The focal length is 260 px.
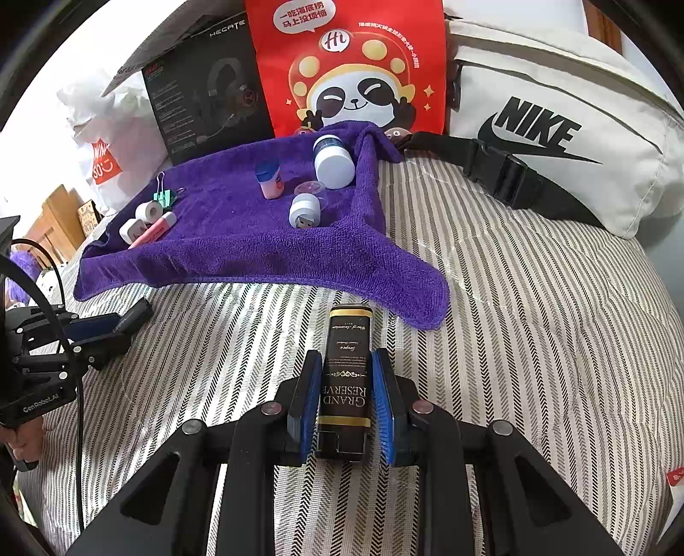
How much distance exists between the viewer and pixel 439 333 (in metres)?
0.131

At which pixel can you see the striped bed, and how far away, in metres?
(513, 321), 0.129 metres

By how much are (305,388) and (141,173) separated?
0.480m

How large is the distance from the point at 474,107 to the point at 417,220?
18.0cm

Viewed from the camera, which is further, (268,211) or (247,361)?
(268,211)

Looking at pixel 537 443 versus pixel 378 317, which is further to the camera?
pixel 378 317

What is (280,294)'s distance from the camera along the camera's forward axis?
161mm

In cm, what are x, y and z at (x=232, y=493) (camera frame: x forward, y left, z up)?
(4.3, 2.7, -4.7)

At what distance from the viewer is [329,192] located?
0.231m

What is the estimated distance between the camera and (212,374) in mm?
131

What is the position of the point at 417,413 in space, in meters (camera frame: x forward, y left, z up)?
(0.073, -0.022, -0.038)

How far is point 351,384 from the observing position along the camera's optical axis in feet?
0.364

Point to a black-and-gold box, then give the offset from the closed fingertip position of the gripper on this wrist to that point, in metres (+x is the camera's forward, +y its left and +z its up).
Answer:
(347, 381), offset (-0.017, 0.001, -0.004)

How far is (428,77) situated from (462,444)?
33.8cm

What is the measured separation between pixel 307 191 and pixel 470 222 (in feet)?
0.445

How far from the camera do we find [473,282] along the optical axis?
0.150 metres

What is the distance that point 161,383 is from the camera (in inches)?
5.03

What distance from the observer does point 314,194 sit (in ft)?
0.656

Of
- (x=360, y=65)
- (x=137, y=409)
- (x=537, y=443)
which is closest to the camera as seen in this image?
(x=537, y=443)
